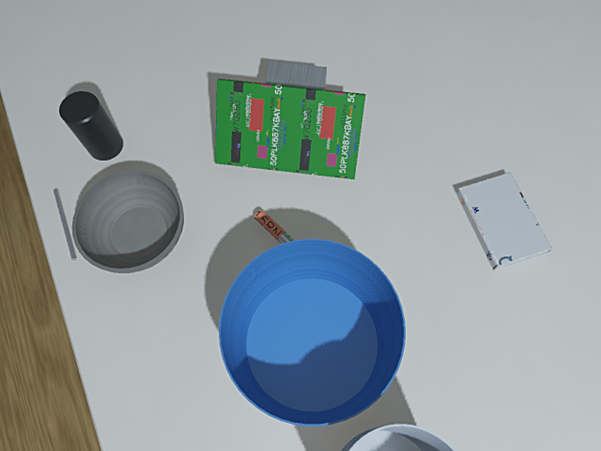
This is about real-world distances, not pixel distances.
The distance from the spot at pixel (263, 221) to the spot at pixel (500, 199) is 21 cm.
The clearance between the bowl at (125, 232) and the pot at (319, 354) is 7 cm.
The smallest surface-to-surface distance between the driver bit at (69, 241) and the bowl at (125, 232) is 2 cm.
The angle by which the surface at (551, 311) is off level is 0°.
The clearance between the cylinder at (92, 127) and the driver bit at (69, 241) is 4 cm.
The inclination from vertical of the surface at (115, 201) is 41°.
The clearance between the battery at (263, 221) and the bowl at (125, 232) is 6 cm.
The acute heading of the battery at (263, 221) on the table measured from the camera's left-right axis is 45°.
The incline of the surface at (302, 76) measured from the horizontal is 0°.
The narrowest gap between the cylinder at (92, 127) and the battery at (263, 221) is 14 cm.
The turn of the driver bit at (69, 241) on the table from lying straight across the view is 67°.
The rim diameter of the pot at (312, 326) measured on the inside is 12 cm.
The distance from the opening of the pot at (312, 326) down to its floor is 6 cm.
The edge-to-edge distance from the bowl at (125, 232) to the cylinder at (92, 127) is 4 cm.
